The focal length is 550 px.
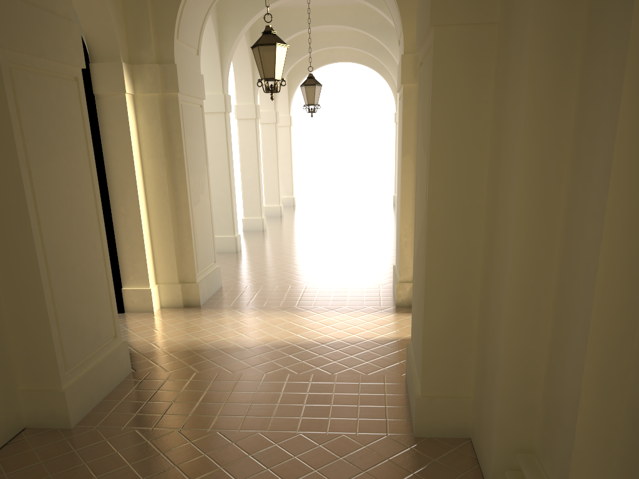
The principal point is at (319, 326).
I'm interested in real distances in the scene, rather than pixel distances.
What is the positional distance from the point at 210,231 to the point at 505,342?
780 centimetres

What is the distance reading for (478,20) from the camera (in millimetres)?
4162

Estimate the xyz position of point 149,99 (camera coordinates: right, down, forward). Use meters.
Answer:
(-2.74, -3.66, 8.80)

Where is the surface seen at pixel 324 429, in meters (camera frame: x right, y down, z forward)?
(0.05, 1.04, 5.50)

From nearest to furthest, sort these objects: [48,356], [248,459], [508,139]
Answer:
1. [508,139]
2. [248,459]
3. [48,356]

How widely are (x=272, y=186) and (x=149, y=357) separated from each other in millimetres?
15497

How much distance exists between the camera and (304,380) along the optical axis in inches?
263

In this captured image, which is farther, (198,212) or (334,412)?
(198,212)

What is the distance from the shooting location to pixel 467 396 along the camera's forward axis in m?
5.18

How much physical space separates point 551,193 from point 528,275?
566 mm

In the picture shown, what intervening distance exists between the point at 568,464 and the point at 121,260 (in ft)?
26.3

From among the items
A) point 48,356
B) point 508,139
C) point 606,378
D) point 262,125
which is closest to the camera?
point 606,378

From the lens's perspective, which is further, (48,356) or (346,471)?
(48,356)

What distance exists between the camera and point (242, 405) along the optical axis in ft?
19.9

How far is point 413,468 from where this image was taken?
4799 millimetres

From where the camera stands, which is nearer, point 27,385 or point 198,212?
point 27,385

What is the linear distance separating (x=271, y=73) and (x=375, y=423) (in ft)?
15.3

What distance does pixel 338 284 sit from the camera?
36.6 feet

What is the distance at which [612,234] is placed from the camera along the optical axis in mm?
2918

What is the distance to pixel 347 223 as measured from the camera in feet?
64.6

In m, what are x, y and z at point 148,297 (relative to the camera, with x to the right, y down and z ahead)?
(-2.97, -0.50, 9.51)

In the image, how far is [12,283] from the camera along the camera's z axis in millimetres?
5244

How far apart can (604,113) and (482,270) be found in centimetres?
193
